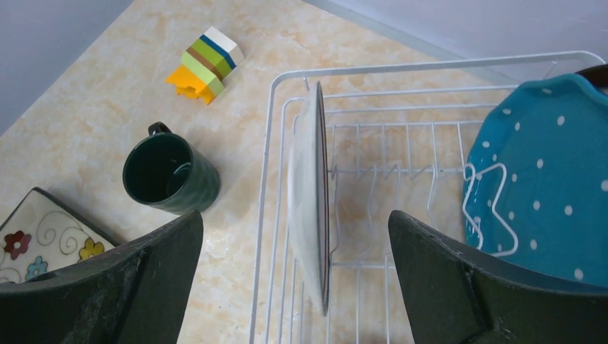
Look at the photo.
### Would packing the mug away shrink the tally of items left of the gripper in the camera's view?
Yes

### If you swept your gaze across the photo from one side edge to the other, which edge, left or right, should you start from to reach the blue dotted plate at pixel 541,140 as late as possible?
Left

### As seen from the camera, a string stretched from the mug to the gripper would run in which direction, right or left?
Right

